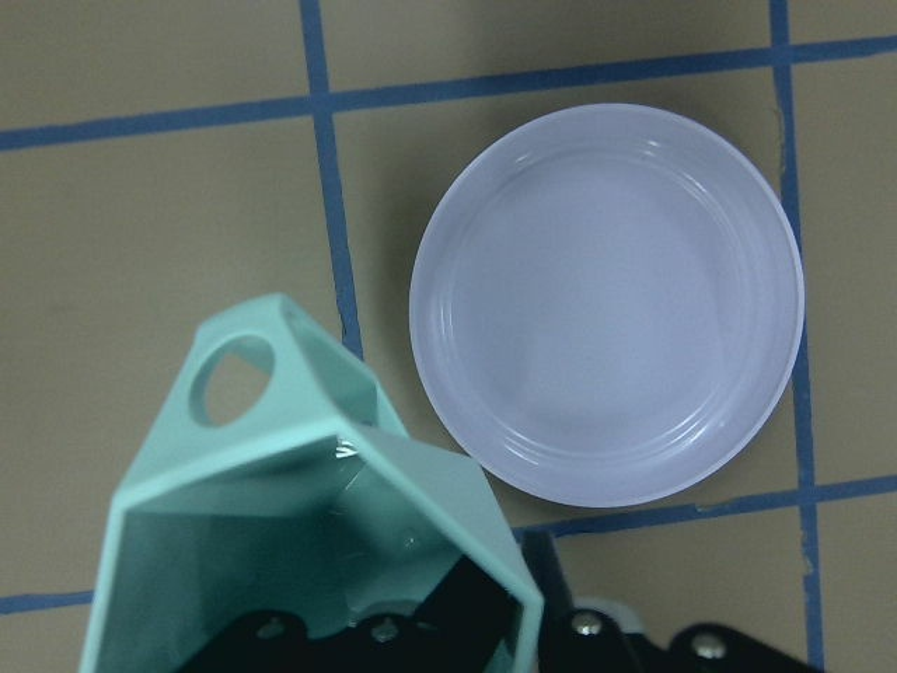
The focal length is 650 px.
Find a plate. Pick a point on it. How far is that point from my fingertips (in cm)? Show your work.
Where the fingertips would meet: at (502, 572), depth: about 16.0 cm
Plate: at (608, 279), depth: about 34.4 cm
Ahead = object depth - fingertip depth = 34.4 - 16.0 = 18.4 cm
Right of the fingertips: about 7.0 cm
Down from the fingertips: about -8.9 cm
Distance = sqrt(ahead^2 + right^2 + down^2) = sqrt(18.4^2 + 7.0^2 + (-8.9)^2) = 21.6 cm
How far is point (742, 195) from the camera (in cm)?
32.9
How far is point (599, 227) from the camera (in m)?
0.340
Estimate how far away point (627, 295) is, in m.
0.346
